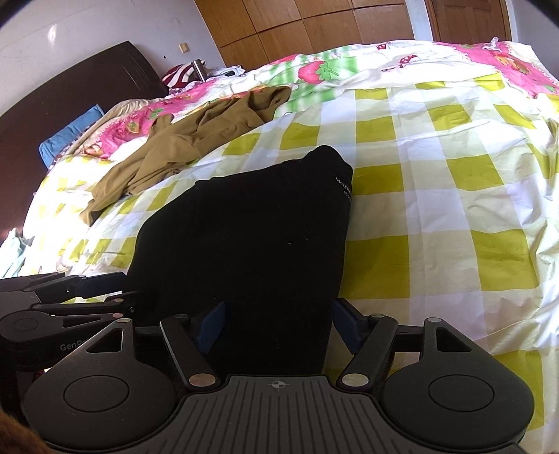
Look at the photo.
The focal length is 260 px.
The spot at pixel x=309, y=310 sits 14 cm from the camera.
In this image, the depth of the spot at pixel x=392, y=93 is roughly 35 cm.
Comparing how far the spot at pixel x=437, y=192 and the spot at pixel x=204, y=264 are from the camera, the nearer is the spot at pixel x=204, y=264.
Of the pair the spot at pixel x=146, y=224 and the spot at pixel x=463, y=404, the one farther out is the spot at pixel x=146, y=224.
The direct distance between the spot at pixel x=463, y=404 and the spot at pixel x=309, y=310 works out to 10 cm.
